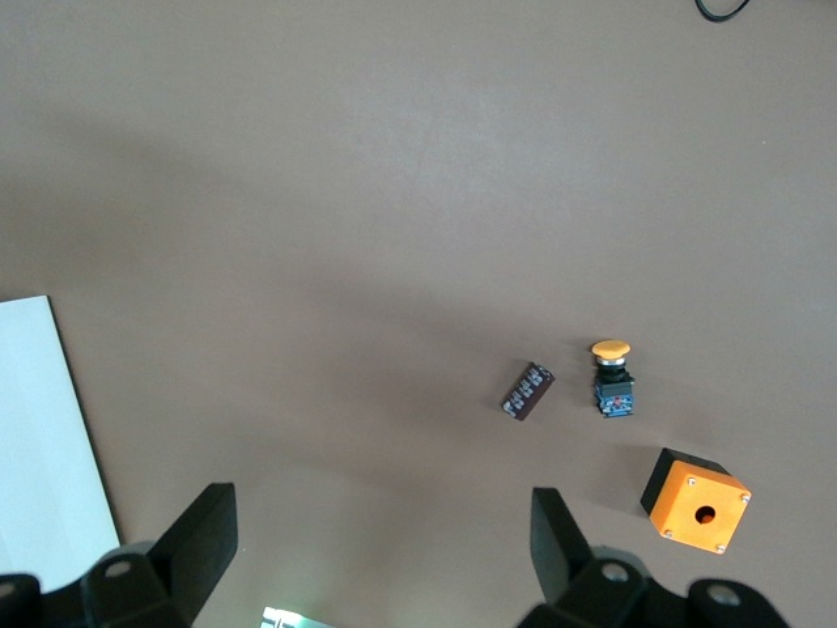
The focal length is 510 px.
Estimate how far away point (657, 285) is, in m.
0.548
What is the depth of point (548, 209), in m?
0.540
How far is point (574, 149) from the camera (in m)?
0.526
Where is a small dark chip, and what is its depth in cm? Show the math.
Location: (536, 378)
Edges: (510, 415), (544, 367)
Size in pixels = sqrt((544 - 510)^2 + (415 - 367)^2) = 59 px
Actual size: about 6.5 cm
Distance from the camera = focal length * actual size / size in pixels = 510 * 6.5 / 59 = 56.2 cm
